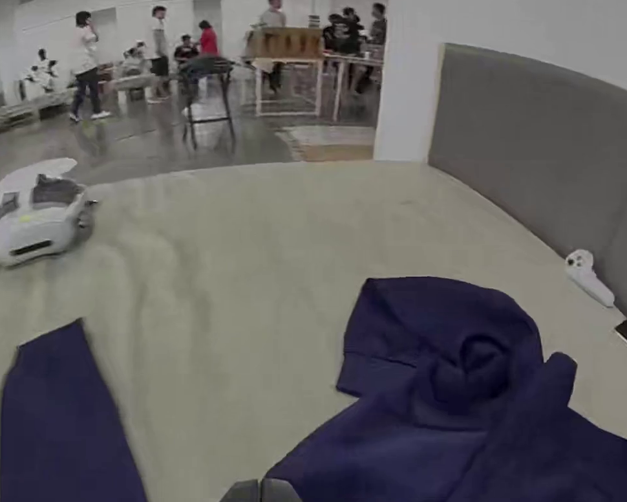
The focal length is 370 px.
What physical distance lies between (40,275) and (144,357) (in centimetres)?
28.1

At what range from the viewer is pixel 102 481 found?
22.2cm

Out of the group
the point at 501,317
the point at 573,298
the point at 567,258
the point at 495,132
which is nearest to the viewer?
the point at 501,317

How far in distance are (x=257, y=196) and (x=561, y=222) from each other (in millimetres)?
634

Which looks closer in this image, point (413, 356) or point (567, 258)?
point (413, 356)

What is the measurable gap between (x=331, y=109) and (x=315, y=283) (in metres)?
4.25

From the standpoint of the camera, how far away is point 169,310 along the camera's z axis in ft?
1.36

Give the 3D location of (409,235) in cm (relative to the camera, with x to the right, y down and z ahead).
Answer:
(16.9, -3.2, 64.4)

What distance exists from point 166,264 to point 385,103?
122.1 centimetres

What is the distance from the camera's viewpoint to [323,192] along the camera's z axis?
77.8 cm

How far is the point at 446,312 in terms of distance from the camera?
421 mm

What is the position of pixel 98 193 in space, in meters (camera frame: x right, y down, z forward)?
(-0.484, -0.154, 0.752)

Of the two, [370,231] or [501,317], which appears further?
[370,231]

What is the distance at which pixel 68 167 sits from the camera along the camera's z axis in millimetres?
1058

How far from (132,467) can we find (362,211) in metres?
0.59

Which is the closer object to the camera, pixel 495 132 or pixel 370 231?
pixel 370 231

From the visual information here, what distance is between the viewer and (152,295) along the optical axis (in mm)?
438

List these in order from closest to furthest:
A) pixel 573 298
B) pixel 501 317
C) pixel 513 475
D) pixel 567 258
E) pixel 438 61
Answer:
1. pixel 513 475
2. pixel 501 317
3. pixel 573 298
4. pixel 567 258
5. pixel 438 61

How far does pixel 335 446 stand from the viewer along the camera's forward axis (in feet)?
0.87

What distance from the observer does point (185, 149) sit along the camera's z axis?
2.93 metres

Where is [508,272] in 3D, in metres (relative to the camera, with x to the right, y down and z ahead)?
(0.333, 0.022, 0.580)

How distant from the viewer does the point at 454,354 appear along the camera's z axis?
0.37 meters

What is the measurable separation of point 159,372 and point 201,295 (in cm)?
13.1
